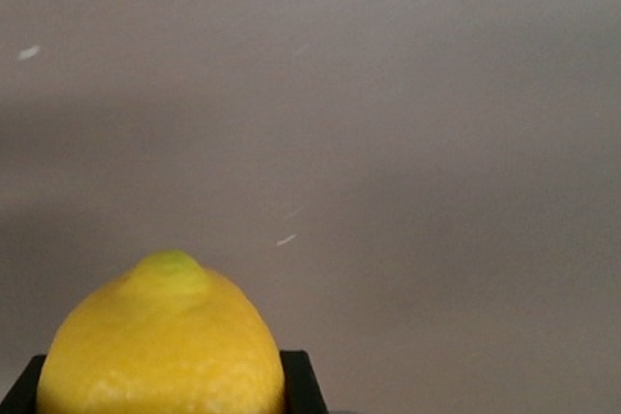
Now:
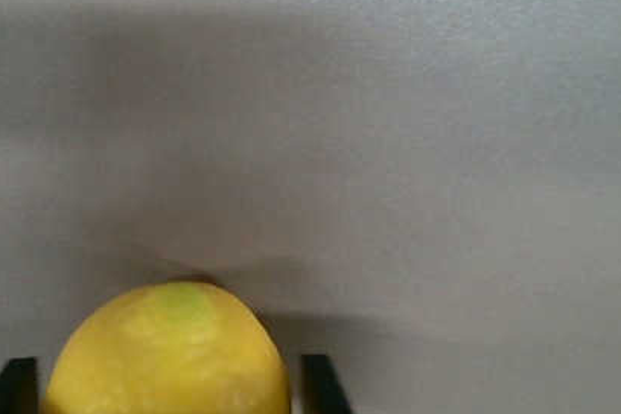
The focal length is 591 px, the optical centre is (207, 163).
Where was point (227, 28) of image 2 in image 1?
[532, 39]
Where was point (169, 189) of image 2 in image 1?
[509, 127]
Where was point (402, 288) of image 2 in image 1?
out of view
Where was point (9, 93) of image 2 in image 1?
[423, 94]
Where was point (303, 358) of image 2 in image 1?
on the gripper
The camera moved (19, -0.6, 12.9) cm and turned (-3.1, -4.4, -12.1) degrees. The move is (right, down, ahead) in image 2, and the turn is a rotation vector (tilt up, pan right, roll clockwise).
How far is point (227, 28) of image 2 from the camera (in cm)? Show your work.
In image 1: (532, 39)
Lens distortion: small
With the camera's turn undone = (532, 39) rotated by (3.1, 4.4, 12.1) degrees = (621, 79)
Shift in x = 621 - 227 = 394 px
Pixels from centre = 621 - 207 = 414 px
Depth = (focal length * move right - pixels from centre * move ahead) / shift = (591 * 19 - 414 * 12.9) / 394 = (11229 - 5340.6) / 394 = 5888.4 / 394 = 14.9 cm
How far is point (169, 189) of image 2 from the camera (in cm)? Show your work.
In image 1: (509, 127)
Lens distortion: small
With the camera's turn undone = (509, 127) rotated by (3.1, 4.4, 12.1) degrees = (573, 165)
Shift in x = 573 - 169 = 404 px
Pixels from centre = 573 - 207 = 366 px
Depth = (focal length * move right - pixels from centre * move ahead) / shift = (591 * 19 - 366 * 12.9) / 404 = (11229 - 4721.4) / 404 = 6507.6 / 404 = 16.1 cm
